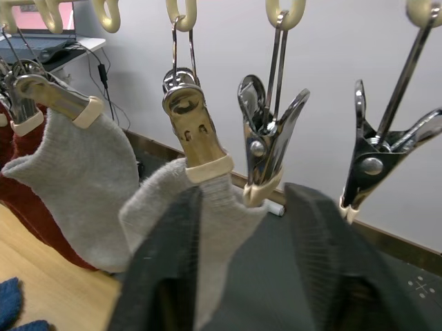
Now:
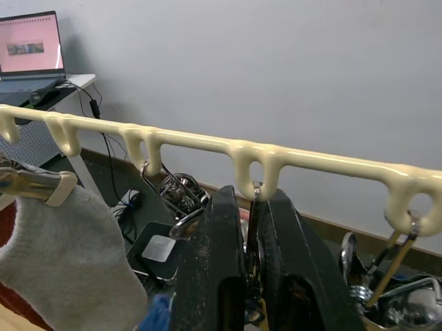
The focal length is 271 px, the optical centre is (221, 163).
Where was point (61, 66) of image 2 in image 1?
[72, 27]
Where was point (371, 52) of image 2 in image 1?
[381, 38]
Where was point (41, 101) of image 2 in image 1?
[50, 59]
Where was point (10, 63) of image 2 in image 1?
[22, 19]
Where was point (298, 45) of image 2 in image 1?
[310, 25]
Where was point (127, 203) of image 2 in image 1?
hidden
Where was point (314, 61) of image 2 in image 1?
[324, 43]
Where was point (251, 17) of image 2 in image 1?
out of view
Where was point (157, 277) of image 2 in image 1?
hidden
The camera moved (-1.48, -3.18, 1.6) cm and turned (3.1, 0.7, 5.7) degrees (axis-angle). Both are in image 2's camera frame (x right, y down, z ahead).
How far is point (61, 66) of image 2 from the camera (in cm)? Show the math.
Match in image 1: (72, 27)
Lens distortion: small
Corrected for the turn = (72, 27) rotated by (-3.1, -0.7, -5.7) degrees = (59, 59)
Shift in y = 59 - 66 = -7 px, too small to triangulate
Depth by eye: about 98.4 cm
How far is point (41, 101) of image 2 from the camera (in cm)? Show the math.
Match in image 1: (50, 59)
Lens distortion: small
Corrected for the turn = (50, 59) rotated by (-3.1, -0.7, -5.7) degrees = (40, 92)
Shift in y = 92 - 101 = -9 px, too small to triangulate
Depth by eye: about 86.3 cm
